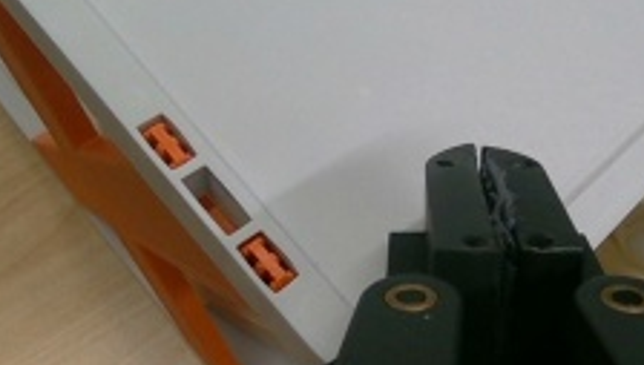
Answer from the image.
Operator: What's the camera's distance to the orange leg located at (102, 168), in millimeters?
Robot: 166
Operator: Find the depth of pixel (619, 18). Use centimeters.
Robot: 13.5
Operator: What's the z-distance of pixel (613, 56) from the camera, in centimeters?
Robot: 13.0
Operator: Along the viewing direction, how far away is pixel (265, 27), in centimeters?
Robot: 12.0
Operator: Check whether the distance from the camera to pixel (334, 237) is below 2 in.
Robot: nope
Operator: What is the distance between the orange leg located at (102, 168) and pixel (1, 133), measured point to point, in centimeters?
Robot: 15.4
